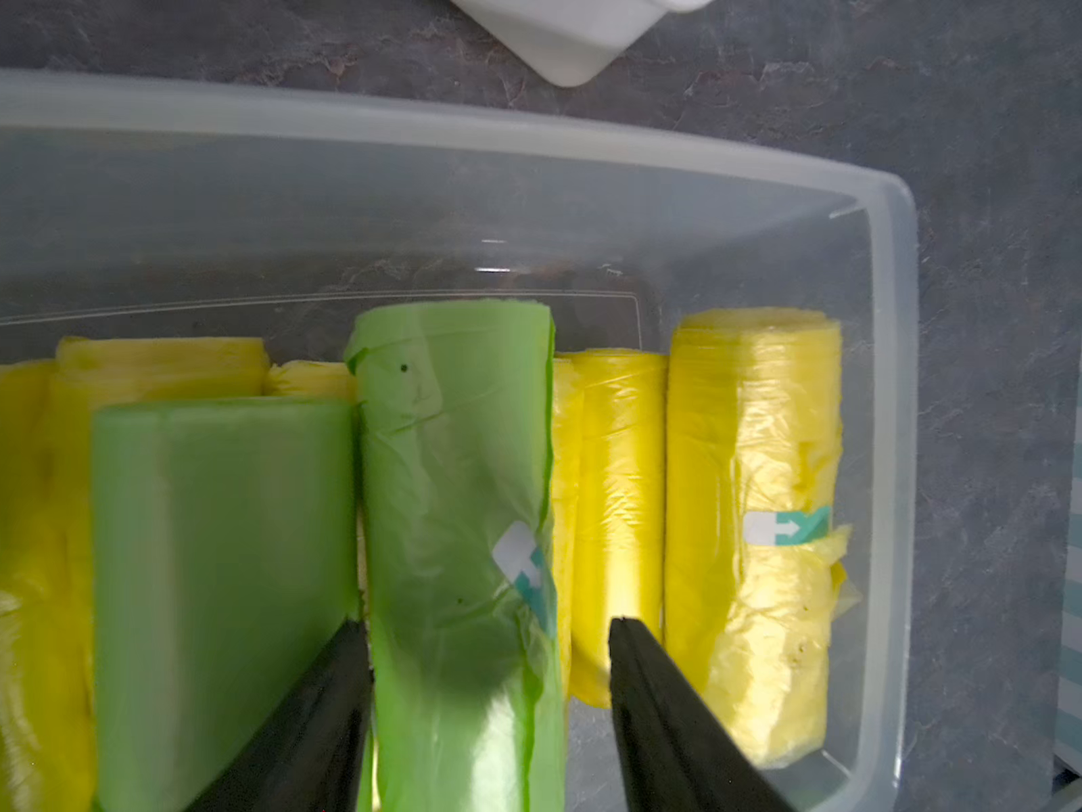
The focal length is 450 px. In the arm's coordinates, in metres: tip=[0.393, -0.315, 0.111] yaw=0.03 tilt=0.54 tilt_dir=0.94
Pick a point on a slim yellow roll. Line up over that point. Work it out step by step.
Slim yellow roll: at (617, 492)
Spot straight below the gripper: (482, 651)
Offset right in the image ≈ 0.069 m
Offset up in the image ≈ 0.014 m
Image right, in the arm's axes = (cos(yaw), sin(yaw)) = (cos(0.03), sin(0.03)) = (1.000, 0.030)
Image up, in the arm's axes = (-sin(yaw), cos(yaw)) = (-0.030, 1.000)
Move = offset right × image right + offset up × image up = 0.069 × (1.000, 0.030) + 0.014 × (-0.030, 1.000) = (0.069, 0.016) m
New position = tip + move = (0.393, -0.315) + (0.069, 0.016) = (0.462, -0.299) m
Length of the move = √(0.069² + 0.016²) = 0.071 m
Lined up already (within 0.02 m)? 0.071 ≥ 0.02, so no
